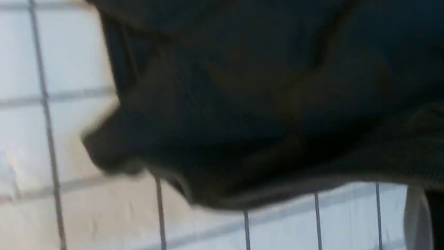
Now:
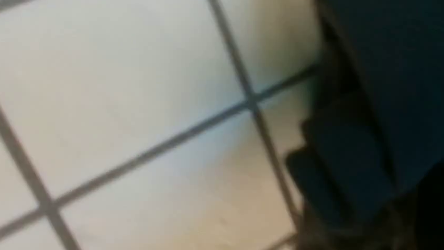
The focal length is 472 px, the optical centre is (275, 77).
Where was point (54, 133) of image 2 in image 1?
out of view
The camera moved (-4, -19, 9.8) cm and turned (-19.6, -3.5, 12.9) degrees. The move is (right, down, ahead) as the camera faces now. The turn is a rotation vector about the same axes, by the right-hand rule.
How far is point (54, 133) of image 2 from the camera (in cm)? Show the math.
In image 1: out of view, so can't triangulate
Depth by eye ≈ 8.9 cm
